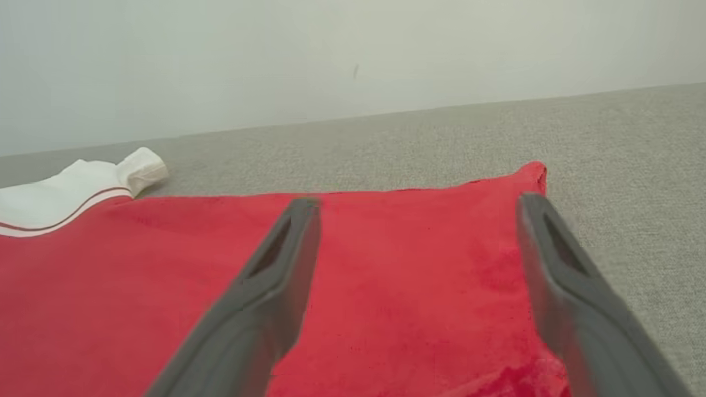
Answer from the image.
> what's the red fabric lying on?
it's lying on a grey textured surface.
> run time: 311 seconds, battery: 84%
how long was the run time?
311 seconds
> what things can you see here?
a red cloth, a white cloth with a dark stripe, a grey surface, a pale wall and two gripper fingers.
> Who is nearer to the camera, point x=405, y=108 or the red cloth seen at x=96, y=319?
red cloth seen at x=96, y=319
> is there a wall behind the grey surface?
yes, there is
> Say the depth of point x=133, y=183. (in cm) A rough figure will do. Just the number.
39
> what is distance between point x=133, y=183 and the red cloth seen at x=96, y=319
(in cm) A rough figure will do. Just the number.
14
